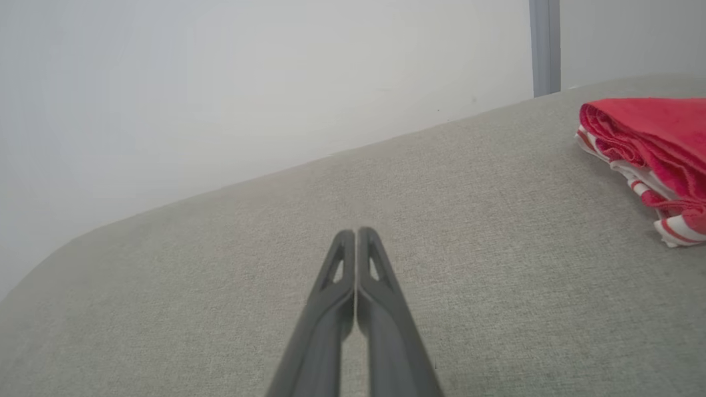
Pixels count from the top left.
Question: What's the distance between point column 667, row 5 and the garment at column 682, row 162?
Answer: 62.8 centimeters.

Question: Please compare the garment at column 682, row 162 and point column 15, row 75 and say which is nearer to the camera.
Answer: The garment at column 682, row 162.

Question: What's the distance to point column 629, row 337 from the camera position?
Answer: 18.0 centimeters.

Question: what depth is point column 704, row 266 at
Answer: 19.1 centimeters.

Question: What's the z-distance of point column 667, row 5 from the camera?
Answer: 57.1 centimeters.

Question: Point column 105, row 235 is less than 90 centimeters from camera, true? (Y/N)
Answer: Y.

